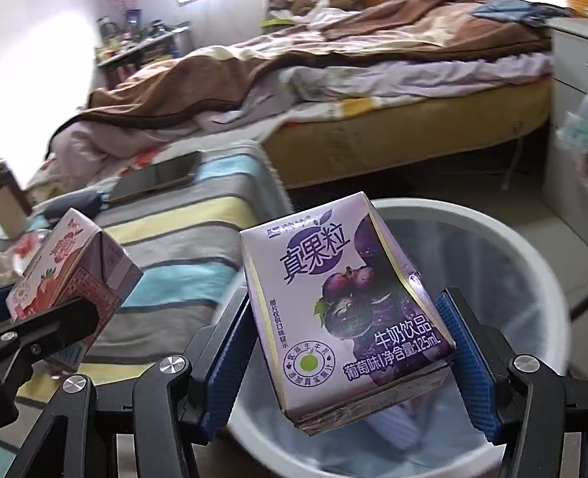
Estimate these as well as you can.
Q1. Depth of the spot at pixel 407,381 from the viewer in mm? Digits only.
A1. 89

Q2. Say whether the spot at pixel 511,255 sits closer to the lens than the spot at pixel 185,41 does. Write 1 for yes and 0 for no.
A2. 1

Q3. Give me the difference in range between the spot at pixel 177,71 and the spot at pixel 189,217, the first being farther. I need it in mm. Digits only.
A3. 576

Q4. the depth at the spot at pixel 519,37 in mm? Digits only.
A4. 703

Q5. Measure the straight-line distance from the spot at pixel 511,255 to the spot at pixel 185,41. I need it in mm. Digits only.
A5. 2851

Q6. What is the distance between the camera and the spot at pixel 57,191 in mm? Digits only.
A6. 905

